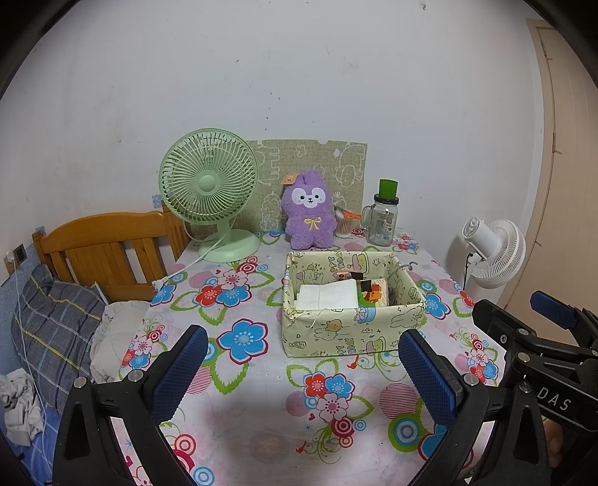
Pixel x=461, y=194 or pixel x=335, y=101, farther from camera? pixel x=461, y=194
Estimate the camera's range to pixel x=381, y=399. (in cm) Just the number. 25.6
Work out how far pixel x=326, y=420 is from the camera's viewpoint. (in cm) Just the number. 23.4
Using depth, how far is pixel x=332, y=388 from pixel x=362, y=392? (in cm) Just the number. 4.1
